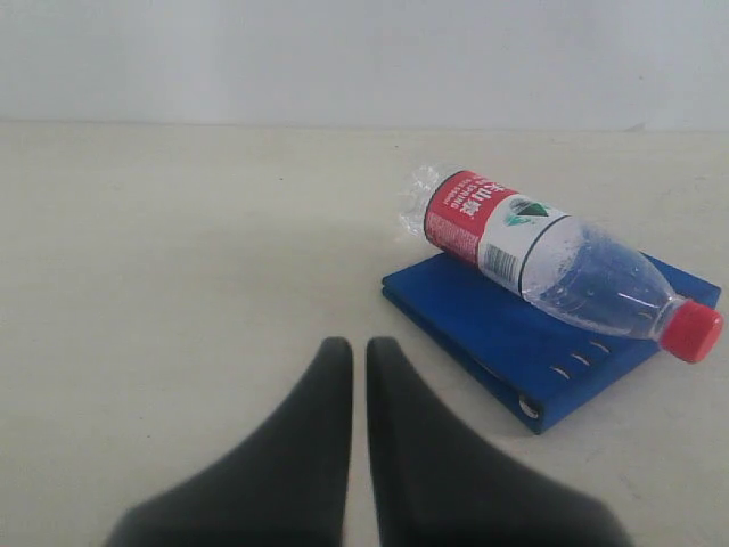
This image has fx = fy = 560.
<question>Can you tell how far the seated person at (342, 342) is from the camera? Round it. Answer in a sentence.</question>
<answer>I can't spot any seated person.</answer>
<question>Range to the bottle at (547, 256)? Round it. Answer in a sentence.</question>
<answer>That's 30 centimetres.</answer>
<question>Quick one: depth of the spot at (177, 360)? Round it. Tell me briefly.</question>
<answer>Close to 36 centimetres.</answer>
